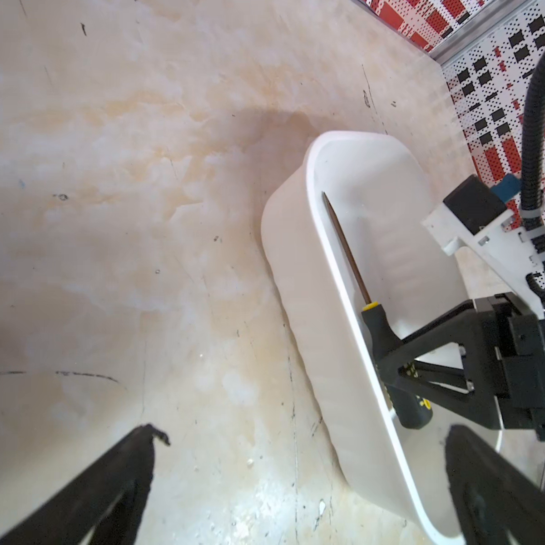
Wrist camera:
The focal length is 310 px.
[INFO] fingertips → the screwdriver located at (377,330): 15.5 cm
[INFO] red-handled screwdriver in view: nope
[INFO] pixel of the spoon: not in frame
